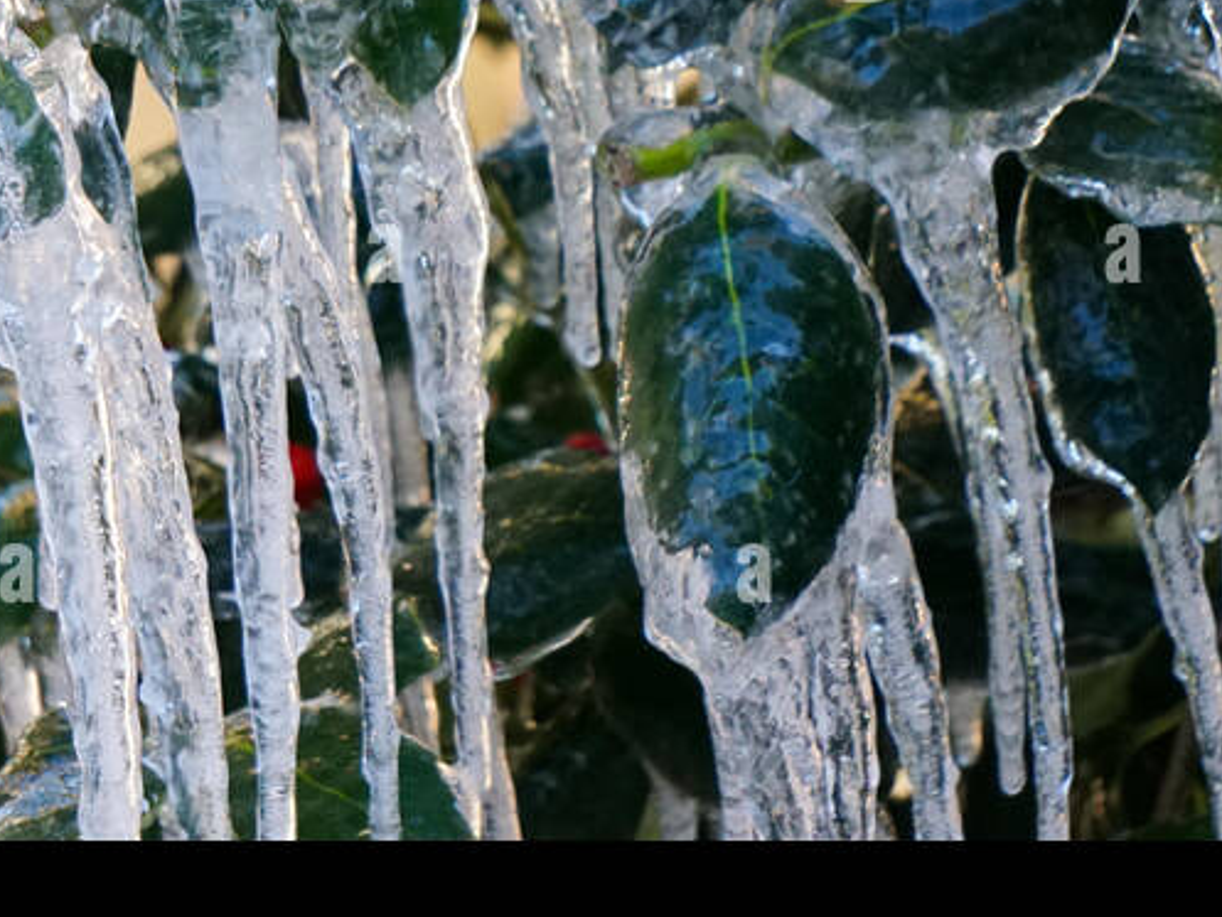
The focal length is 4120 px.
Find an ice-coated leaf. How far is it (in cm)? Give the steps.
Position in the image: (748, 392)
Edges: (733, 168), (758, 625)
Span in pixels = sqrt((758 - 733)^2 + (625 - 168)^2) = 458 px
True span: about 7.0 cm
Distance from the camera = focal length * true span / span in pixels = 4120 * 7.0 / 458 = 63.0 cm
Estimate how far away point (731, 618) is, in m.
0.609
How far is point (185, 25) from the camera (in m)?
0.633
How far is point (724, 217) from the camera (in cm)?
64.6
